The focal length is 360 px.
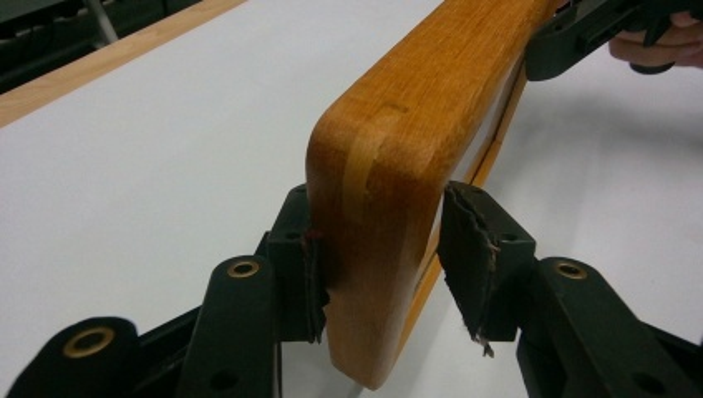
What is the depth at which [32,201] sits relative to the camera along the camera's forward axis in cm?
22.6

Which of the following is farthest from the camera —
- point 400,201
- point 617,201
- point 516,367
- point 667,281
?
point 617,201

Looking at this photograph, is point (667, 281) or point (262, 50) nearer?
point (667, 281)

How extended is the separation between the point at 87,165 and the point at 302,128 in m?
0.152

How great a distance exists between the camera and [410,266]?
7.7 cm

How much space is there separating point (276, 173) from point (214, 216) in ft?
0.161

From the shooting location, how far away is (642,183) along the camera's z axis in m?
0.239

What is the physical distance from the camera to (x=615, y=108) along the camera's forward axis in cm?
29.4

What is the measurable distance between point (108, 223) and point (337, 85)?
201 millimetres

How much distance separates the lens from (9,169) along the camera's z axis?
0.245 meters

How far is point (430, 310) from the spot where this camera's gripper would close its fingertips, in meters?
0.093

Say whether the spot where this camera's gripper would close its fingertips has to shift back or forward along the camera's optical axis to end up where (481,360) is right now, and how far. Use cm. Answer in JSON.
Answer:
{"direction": "forward", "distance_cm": 5.4}

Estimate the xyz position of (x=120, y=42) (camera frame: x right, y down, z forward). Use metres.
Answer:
(-0.259, -0.176, 0.399)

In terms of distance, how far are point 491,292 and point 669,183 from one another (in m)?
0.251

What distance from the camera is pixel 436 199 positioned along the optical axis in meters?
0.070

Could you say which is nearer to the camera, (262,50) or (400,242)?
(400,242)

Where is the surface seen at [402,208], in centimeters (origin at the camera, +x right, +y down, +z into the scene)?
(0.9, 0.2, 6.7)

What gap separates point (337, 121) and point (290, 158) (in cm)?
18.9

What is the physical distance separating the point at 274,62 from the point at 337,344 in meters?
0.296

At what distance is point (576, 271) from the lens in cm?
6.7

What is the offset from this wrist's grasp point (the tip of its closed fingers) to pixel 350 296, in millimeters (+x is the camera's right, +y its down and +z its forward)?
(-10, 22, -22)

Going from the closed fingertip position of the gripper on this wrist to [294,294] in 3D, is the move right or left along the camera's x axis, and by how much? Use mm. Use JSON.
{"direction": "left", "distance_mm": 22}

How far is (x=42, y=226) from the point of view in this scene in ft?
0.701

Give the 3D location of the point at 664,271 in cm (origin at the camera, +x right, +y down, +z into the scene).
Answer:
(17.1, 3.9, 19.6)

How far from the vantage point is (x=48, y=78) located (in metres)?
0.352

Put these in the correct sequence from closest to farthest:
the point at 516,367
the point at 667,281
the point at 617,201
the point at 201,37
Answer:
the point at 516,367, the point at 667,281, the point at 617,201, the point at 201,37

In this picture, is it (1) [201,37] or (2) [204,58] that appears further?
(1) [201,37]
